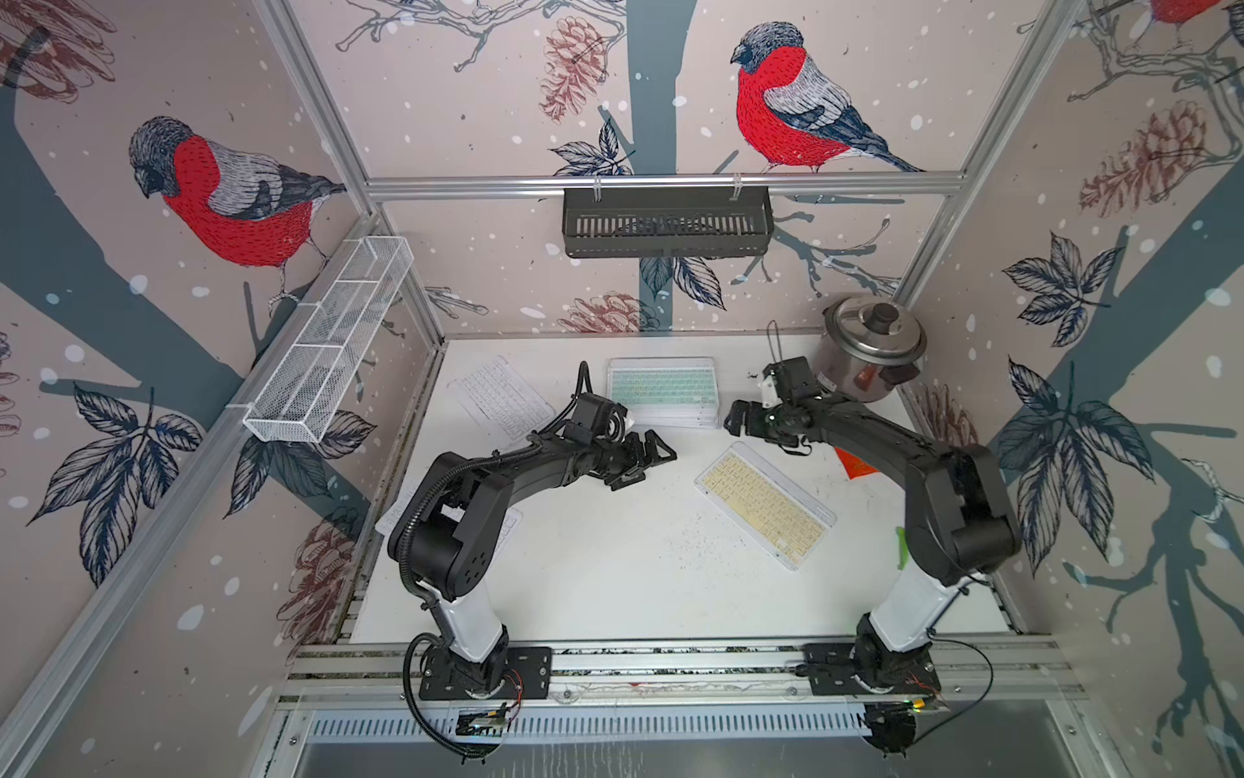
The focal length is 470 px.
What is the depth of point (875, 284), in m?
1.17
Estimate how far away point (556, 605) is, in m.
0.84
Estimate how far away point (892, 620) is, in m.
0.62
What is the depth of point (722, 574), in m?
0.85
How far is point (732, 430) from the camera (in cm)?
87.6
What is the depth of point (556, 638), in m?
0.79
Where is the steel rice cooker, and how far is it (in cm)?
(871, 333), 96.6 cm
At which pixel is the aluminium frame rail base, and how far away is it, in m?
(1031, 672), 0.761 m
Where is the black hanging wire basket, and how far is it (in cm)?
(640, 228), 106.7 cm
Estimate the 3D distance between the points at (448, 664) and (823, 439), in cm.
64.1
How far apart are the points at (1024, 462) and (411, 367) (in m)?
1.30
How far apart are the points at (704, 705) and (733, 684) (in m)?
0.05
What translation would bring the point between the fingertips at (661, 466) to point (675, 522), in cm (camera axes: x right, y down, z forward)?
2.8, 10.9, 0.6
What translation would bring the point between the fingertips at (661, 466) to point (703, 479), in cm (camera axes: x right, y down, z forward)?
9.1, 3.9, 6.2
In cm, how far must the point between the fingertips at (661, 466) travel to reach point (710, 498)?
12.9
